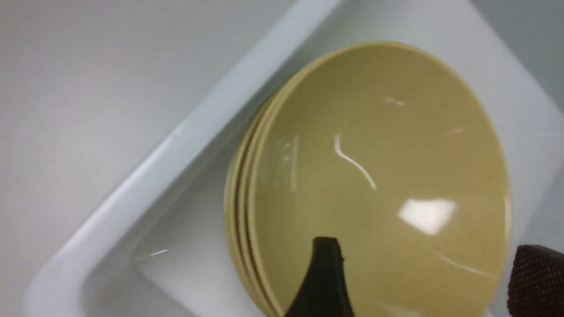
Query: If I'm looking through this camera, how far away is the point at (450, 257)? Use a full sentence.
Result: The distance between the lens and the point at (450, 257) is 31.3 cm.
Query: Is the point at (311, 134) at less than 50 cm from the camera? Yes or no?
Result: yes
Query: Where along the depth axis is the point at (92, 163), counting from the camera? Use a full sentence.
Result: Along the camera's viewing axis, the point at (92, 163) is 31.7 cm out.
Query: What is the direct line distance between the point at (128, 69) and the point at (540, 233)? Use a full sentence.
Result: A straight line from the point at (128, 69) to the point at (540, 233) would be 45.6 cm long.
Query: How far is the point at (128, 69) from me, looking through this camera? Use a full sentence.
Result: Measured from the camera, the point at (128, 69) is 33.0 cm away.
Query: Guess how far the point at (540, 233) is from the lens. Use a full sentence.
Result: Seen from the camera, the point at (540, 233) lies at a depth of 44.5 cm.
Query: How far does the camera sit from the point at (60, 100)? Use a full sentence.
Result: The scene depth at the point at (60, 100) is 31.3 cm.
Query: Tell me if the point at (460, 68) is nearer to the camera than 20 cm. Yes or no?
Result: no
